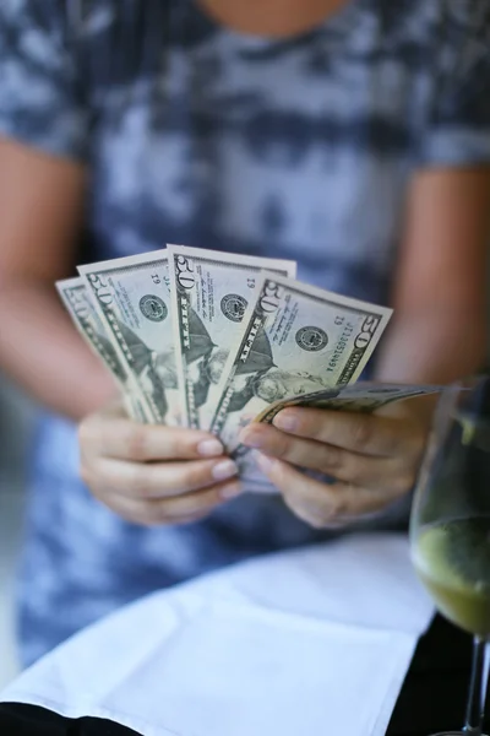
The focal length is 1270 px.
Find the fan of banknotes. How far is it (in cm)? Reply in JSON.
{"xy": [226, 341], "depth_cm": 65.4}
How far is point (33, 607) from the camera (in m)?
0.932
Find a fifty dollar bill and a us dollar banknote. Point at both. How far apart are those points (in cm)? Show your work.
Fifty dollar bill: at (210, 319), depth ≈ 64.7 cm
Us dollar banknote: at (326, 401), depth ≈ 64.2 cm
Offset in the image plane ≈ 7.3 cm
Depth offset = 64.7 - 64.2 = 0.5 cm
Straight-line distance = √(offset in the image plane² + depth offset²) = √(7.3² + 0.5²) = 7.3 cm
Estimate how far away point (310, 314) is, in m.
0.631
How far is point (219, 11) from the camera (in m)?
0.907
